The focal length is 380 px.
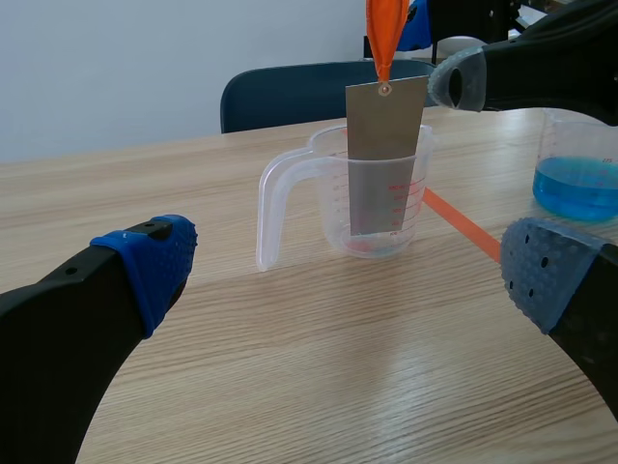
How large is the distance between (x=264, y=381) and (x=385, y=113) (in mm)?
162

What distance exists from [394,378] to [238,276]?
0.139m

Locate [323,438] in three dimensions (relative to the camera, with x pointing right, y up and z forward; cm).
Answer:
(0.5, -9.3, 17.6)

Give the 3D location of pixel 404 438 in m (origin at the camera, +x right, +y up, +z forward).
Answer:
(0.042, -0.092, 0.174)

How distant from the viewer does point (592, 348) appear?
3.18 inches

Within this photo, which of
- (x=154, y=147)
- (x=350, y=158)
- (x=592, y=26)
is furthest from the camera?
(x=154, y=147)

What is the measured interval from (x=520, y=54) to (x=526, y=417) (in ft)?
0.551

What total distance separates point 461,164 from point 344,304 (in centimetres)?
28.3

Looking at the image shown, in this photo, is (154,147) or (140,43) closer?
(154,147)

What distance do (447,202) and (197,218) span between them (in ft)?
0.805

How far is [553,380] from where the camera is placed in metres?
0.197

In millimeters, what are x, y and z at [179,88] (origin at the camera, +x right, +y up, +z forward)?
(-407, 460, 1154)

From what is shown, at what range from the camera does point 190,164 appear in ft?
1.629

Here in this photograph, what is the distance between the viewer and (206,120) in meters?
1.262

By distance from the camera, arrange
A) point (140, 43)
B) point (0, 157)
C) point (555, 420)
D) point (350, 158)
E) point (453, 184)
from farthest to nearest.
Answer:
point (140, 43), point (0, 157), point (453, 184), point (350, 158), point (555, 420)

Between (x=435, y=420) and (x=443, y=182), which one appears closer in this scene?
(x=435, y=420)

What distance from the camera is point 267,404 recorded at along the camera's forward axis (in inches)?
7.59

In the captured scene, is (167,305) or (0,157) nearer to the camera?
(167,305)

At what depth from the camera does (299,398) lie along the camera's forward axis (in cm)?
19.5

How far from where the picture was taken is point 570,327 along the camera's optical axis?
8.6 cm

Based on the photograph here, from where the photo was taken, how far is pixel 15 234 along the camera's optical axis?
1.177ft

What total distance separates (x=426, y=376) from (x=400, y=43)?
22.3cm

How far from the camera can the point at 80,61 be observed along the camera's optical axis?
0.931m
